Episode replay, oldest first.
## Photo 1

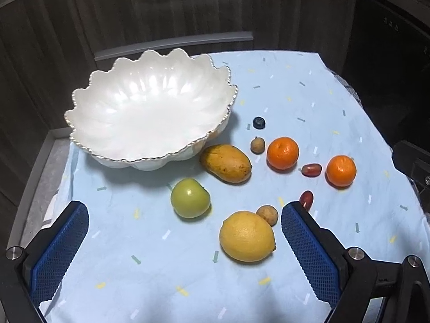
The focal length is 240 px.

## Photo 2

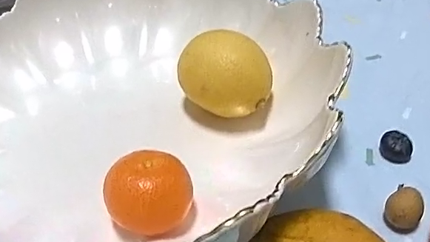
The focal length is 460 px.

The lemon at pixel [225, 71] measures 6 centimeters across.
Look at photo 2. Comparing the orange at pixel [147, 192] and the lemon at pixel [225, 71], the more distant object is the lemon.
